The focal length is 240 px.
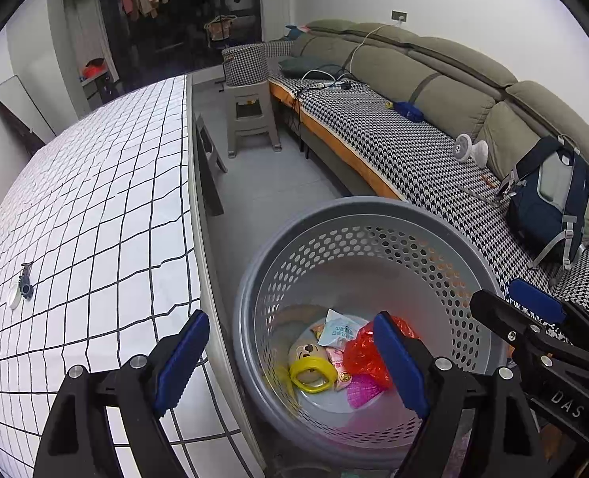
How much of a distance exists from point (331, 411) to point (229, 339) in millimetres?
293

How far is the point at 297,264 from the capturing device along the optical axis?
277mm

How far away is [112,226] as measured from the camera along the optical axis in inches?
8.56

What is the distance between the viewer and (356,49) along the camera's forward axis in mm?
1376

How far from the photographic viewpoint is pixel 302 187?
1.37 m

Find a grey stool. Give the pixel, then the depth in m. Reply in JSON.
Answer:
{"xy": [252, 115], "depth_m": 1.481}

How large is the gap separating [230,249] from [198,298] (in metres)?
0.97

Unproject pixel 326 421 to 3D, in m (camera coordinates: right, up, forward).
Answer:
(0.055, -0.303, 0.318)

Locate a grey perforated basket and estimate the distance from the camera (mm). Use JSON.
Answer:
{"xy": [370, 210], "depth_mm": 268}

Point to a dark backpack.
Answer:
[548, 198]

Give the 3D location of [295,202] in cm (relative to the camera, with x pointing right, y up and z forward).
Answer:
(0.3, 19.5, 128.6)

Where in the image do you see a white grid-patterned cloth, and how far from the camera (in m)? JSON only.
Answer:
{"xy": [86, 206], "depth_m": 0.245}

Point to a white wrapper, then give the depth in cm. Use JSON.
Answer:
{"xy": [337, 332], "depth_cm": 38.0}

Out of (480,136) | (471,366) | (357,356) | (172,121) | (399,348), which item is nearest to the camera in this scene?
(399,348)

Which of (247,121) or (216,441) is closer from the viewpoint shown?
(216,441)

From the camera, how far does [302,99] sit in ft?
3.78

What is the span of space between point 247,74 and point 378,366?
5.055 feet

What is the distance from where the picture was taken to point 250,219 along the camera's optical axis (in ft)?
4.00

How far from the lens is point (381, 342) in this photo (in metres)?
0.10

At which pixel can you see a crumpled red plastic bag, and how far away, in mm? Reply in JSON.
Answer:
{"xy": [365, 354], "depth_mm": 318}

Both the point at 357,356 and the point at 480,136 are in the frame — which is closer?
the point at 357,356

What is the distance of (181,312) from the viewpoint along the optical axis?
15.4cm

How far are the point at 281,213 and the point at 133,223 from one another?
1.03 metres
